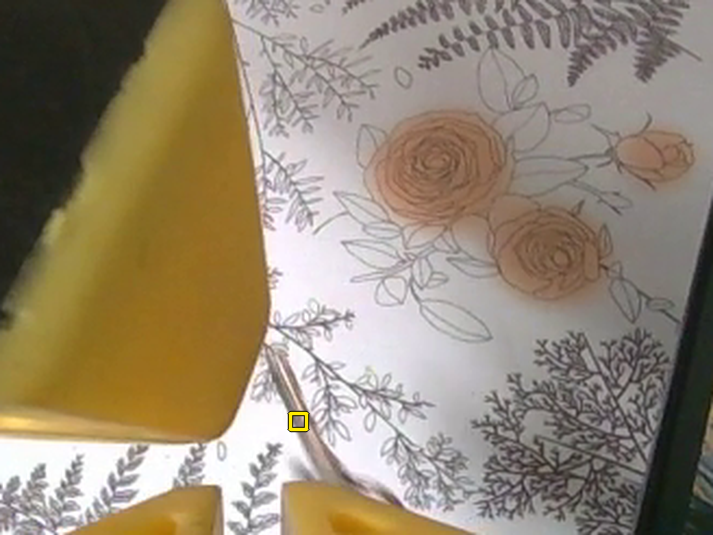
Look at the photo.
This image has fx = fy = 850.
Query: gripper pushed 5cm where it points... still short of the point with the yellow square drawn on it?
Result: yes
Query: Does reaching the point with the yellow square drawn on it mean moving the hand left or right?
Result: right
